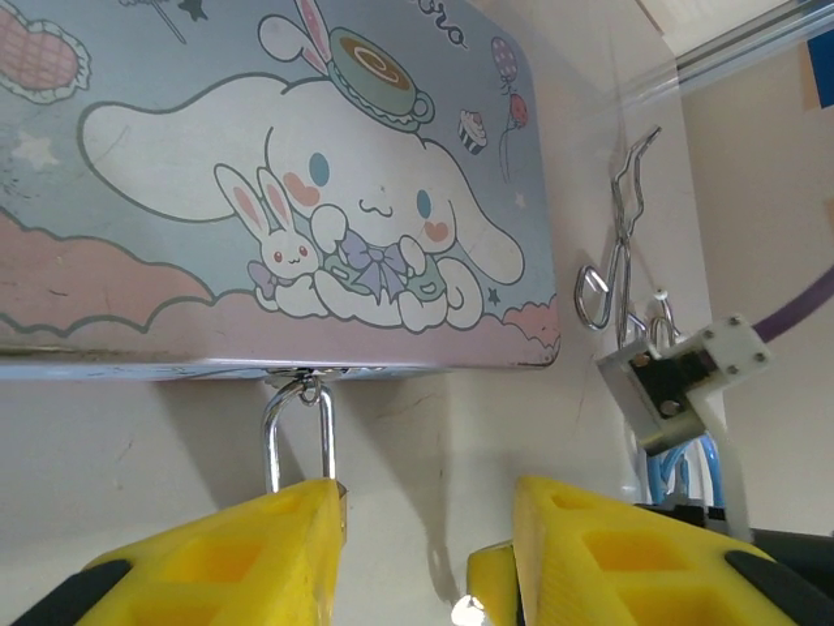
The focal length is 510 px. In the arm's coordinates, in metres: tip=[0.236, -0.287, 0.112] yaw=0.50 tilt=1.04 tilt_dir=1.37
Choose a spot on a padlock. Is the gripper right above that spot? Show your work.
Padlock: pixel (308, 387)
Going straight down, the gripper lands at: (195, 486)
Offset right in the picture: about 0.010 m
Offset up in the picture: about 0.027 m
Picture right, in the arm's axes = (cos(yaw), sin(yaw)) = (cos(0.50), sin(0.50)) = (0.878, 0.479)
Picture up, in the arm's axes = (-sin(yaw), cos(yaw)) = (-0.479, 0.878)
Move = offset right * picture right + offset up * picture up = 0.010 * (0.878, 0.479) + 0.027 * (-0.479, 0.878) = (-0.004, 0.028) m
Goal = tip + move = (0.236, -0.287) + (-0.004, 0.028) = (0.232, -0.259) m
Length of the move = sqrt((-0.004)^2 + 0.028^2) = 0.028 m
Lined up (within 0.02 m)? 0.028 >= 0.02, so no
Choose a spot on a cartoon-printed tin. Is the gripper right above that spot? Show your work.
Cartoon-printed tin: pixel (250, 188)
Going straight down, the gripper lands at: (195, 486)
Offset right in the picture: about -0.027 m, after correcting for the viewing angle (in raw pixels, the point is right of the landing spot)
Offset up in the picture: about 0.063 m
Picture right, in the arm's axes = (cos(yaw), sin(yaw)) = (cos(0.50), sin(0.50)) = (0.878, 0.479)
Picture up, in the arm's axes = (-sin(yaw), cos(yaw)) = (-0.479, 0.878)
Move = offset right * picture right + offset up * picture up = -0.027 * (0.878, 0.479) + 0.063 * (-0.479, 0.878) = (-0.054, 0.042) m
Goal = tip + move = (0.236, -0.287) + (-0.054, 0.042) = (0.182, -0.245) m
Length of the move = sqrt((-0.054)^2 + 0.042^2) = 0.068 m
Lined up (within 0.02 m)? 0.068 >= 0.02, so no
